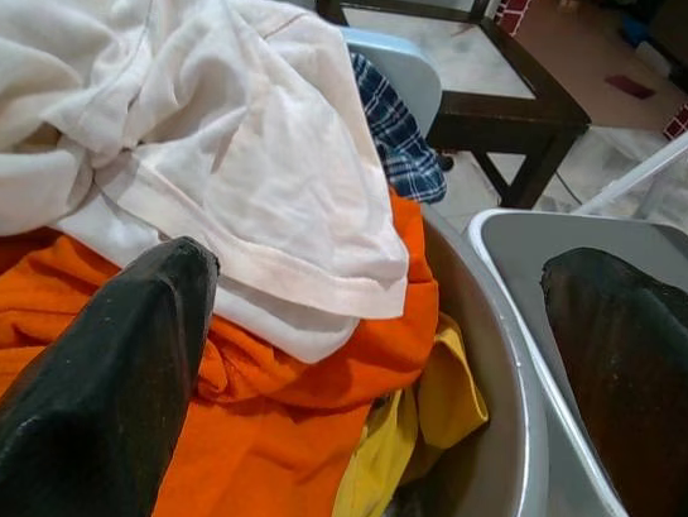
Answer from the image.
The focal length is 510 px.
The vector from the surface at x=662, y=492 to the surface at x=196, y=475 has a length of 13.1 cm.
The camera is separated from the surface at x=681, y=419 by 6.5 cm.
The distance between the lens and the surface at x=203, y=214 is 15.5 cm.
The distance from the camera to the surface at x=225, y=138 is 16.3 cm.
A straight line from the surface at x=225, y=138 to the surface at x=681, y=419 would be 14.0 cm long.
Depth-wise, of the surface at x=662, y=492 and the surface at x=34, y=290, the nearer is the surface at x=662, y=492.
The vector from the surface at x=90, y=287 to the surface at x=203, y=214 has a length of 4.0 cm.
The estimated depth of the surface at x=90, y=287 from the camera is 15.2 cm.
